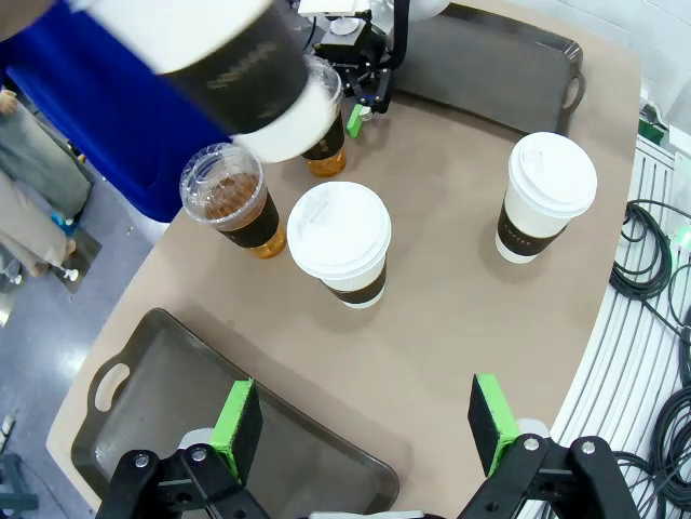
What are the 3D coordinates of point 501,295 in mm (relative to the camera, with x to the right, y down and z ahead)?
(190, 37, 447)

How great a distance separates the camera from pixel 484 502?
0.074 metres

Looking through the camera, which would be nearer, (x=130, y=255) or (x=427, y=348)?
(x=427, y=348)

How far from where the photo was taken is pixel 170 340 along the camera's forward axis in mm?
494

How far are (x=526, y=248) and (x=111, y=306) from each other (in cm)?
170.4

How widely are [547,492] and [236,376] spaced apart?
0.424 meters

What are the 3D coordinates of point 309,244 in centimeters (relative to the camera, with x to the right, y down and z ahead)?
(-2.9, -1.7, 32.4)

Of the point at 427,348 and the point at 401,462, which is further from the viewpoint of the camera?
the point at 427,348

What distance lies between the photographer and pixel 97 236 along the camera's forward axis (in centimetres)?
170.5

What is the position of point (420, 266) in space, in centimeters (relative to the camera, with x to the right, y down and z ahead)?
(9.4, 0.2, 47.7)

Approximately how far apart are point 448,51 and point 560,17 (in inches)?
19.31

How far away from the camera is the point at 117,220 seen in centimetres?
171.4

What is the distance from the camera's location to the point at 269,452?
420mm

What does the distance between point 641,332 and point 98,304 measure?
194.5 centimetres

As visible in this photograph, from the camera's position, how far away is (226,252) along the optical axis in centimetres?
52.9

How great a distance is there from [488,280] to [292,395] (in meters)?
0.274

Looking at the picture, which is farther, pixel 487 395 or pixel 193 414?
pixel 193 414

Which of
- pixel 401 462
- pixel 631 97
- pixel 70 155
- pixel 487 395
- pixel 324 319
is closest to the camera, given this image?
pixel 487 395

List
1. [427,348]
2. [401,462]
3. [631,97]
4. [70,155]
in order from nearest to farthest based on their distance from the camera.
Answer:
[401,462], [427,348], [631,97], [70,155]

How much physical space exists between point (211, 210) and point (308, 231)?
11.5 cm

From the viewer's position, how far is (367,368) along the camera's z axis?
0.442 meters

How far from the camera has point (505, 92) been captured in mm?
552

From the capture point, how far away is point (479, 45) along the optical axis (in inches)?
23.63
